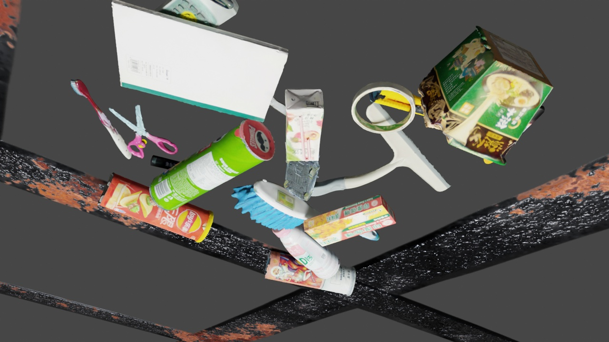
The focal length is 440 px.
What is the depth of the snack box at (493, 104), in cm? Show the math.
Edge pixels: (516, 45), (450, 145)
Actual size across the view ≈ 14.2 cm
Apparent size = √((516 - 450)² + (145 - 45)²) = 120 px
Depth = focal length · actual size / apparent size = 440 · 14.2 / 120 = 52.1 cm
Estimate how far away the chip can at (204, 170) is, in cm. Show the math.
Edge pixels: (150, 195), (270, 133)
Actual size across the view ≈ 22.4 cm
Apparent size = √((270 - 150)² + (195 - 133)²) = 135 px
Depth = focal length · actual size / apparent size = 440 · 22.4 / 135 = 73.0 cm
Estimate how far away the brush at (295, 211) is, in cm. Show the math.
Edge pixels: (256, 182), (378, 240)
Actual size across the view ≈ 26.8 cm
Apparent size = √((378 - 256)² + (240 - 182)²) = 135 px
Depth = focal length · actual size / apparent size = 440 · 26.8 / 135 = 87.3 cm
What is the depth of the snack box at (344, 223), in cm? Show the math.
Edge pixels: (311, 237), (391, 210)
Actual size across the view ≈ 15.8 cm
Apparent size = √((391 - 311)² + (237 - 210)²) = 84 px
Depth = focal length · actual size / apparent size = 440 · 15.8 / 84 = 82.8 cm
